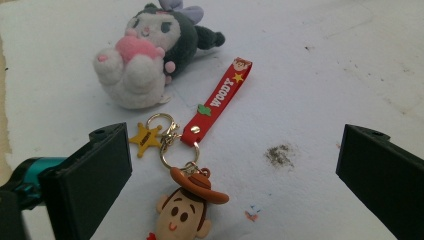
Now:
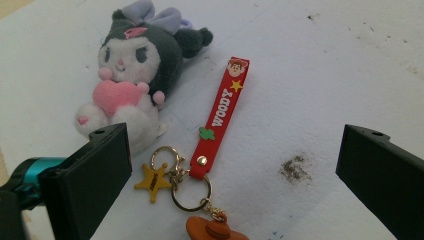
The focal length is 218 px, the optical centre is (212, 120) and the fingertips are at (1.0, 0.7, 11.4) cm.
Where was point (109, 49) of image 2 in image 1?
[139, 19]
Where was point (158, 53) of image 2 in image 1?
[180, 29]
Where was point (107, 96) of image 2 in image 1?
[129, 44]
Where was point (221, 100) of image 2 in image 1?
[222, 86]
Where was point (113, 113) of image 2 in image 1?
[130, 59]
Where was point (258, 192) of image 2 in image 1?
[242, 168]
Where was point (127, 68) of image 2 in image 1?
[151, 34]
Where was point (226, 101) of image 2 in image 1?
[227, 88]
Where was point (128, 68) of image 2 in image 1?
[152, 34]
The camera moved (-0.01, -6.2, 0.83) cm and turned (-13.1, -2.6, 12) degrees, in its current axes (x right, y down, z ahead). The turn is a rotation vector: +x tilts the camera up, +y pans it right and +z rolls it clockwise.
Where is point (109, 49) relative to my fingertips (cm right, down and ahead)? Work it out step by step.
Same point in image 1: (139, 19)
Lens distortion: small
Without the rotation = (139, 19) rotated by (13.1, 2.6, -12) degrees = (113, -27)
Parallax in y = -27 - 49 = -76 px
Pixels from centre = -27 - 120 = -147 px
Depth = (focal length * move down - pixels from centre * move ahead) / parallax = (218 * (-6.2) - (-147) * 0.83) / (-76) = (-1351.6 - (-122.01)) / (-76) = -1229.59 / (-76) = 16.2 cm
Right of the camera = (x - centre x) * depth / focal length = (109 - 212) * 16.2 / 218 = -7.7 cm
Down from the camera = (y - centre y) * depth / focal length = (49 - 120) * 16.2 / 218 = -5.3 cm
Offset = (right, down, depth) - fingertips = (-7.7, -5.3, 16.2) - (1.0, 0.7, 11.4) = (-8.7, -6.0, 4.8) cm
Between the fingers? no
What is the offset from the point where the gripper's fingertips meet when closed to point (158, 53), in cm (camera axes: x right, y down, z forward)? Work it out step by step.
Same point in image 1: (180, 29)
Lens distortion: small
Without the rotation = (180, 29) rotated by (13.1, 2.6, -12) degrees = (160, -26)
Parallax in y = -26 - 53 = -79 px
Pixels from centre = -26 - 120 = -146 px
Depth = (focal length * move down - pixels from centre * move ahead) / parallax = (218 * (-6.2) - (-146) * 0.83) / (-79) = (-1351.6 - (-121.18)) / (-79) = -1230.42 / (-79) = 15.6 cm
Right of the camera = (x - centre x) * depth / focal length = (158 - 212) * 15.6 / 218 = -3.9 cm
Down from the camera = (y - centre y) * depth / focal length = (53 - 120) * 15.6 / 218 = -4.8 cm
Offset = (right, down, depth) - fingertips = (-3.9, -4.8, 15.6) - (1.0, 0.7, 11.4) = (-4.9, -5.5, 4.2) cm
Between the fingers? no
